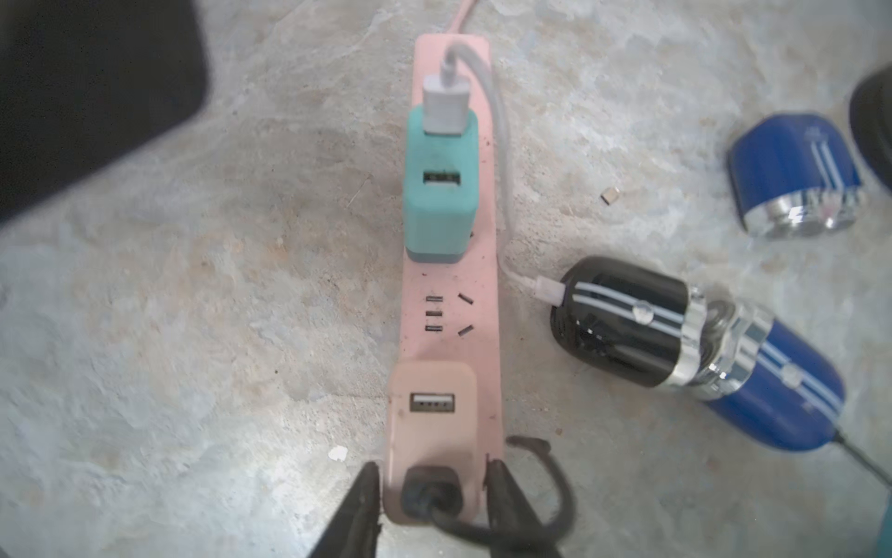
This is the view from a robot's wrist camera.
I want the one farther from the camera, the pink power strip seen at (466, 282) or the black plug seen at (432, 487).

pink power strip

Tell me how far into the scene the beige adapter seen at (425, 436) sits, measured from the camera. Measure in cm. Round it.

9

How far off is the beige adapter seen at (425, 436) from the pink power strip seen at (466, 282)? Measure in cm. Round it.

7

